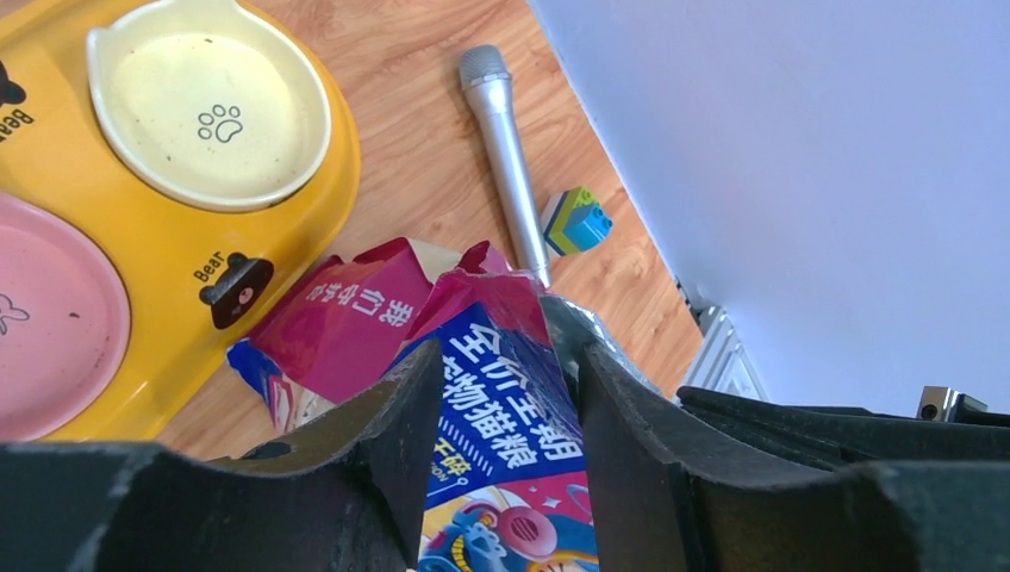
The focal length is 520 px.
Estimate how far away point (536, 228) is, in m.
0.503
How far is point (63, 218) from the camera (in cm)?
26.8
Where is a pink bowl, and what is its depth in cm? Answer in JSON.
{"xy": [64, 304], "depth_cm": 28.1}
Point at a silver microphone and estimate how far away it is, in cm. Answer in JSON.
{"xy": [485, 76], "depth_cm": 46.2}
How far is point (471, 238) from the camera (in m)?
0.489
